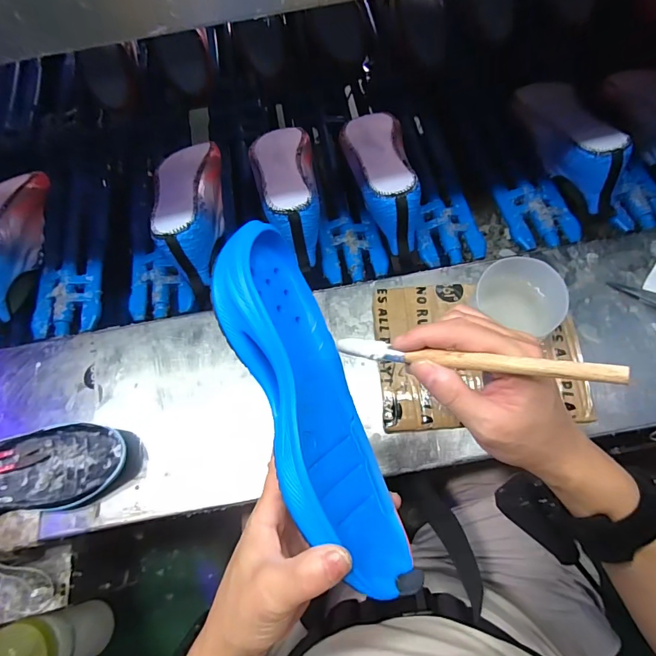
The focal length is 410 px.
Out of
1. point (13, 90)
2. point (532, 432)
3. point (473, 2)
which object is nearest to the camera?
point (532, 432)

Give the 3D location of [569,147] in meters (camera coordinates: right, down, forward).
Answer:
(0.330, -0.247, 0.556)

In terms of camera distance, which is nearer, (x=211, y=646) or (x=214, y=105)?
(x=211, y=646)

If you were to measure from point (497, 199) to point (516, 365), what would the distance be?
48.1cm

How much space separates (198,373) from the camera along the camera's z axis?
0.509 metres

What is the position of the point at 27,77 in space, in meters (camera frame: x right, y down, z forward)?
(-0.609, -0.508, 0.826)

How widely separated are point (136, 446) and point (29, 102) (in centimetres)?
74.9

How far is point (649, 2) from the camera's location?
0.709 meters

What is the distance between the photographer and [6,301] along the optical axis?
56.6cm

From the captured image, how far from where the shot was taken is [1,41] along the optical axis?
262 mm

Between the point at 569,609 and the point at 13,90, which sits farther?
the point at 13,90

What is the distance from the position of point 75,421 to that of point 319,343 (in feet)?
1.127

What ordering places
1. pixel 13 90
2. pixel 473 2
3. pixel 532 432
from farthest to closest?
pixel 13 90 > pixel 473 2 > pixel 532 432

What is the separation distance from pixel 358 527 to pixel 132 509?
29.3cm

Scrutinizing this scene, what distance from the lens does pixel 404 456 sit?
0.451m

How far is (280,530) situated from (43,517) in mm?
333

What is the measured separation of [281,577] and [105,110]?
0.838m

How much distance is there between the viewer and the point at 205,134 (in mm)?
718

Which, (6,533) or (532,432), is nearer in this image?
(532,432)

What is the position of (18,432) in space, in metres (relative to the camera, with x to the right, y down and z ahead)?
(-0.371, 0.125, 0.488)

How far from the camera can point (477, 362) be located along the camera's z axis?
0.832 ft

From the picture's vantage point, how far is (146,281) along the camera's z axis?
60.8 centimetres

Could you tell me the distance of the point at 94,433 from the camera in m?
0.470
